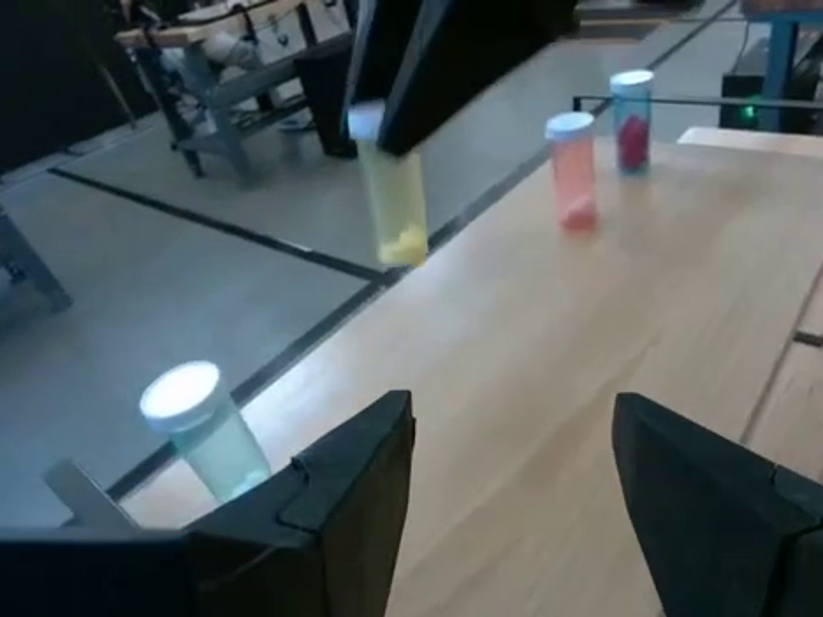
Query: What's the straight-line gap from fingertip to the small yellow bottle at column 391, row 174 (centimetres)?
Result: Approximately 13.8 cm.
Query: How far does the pink bottle at column 570, row 125 sit to either side of the jaws (centimetres)?
Result: 4.3 cm right, roughly.
Query: Along the tool's pointing axis, how far past the tip is the pink bottle at column 570, row 125 (centimetres)?
Result: Roughly 22.9 cm ahead of the tips.
Query: Vertically, in the gripper's view, how far is the pink bottle at column 570, row 125 from the jaws' center line (centimetres)?
Result: Should be 5.0 cm up.
